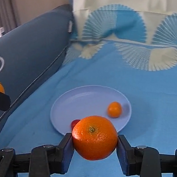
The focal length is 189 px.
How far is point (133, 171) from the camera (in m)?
0.092
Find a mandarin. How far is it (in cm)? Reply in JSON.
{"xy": [94, 137], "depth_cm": 12.3}
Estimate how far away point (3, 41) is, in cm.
51.3
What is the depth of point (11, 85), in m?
0.456
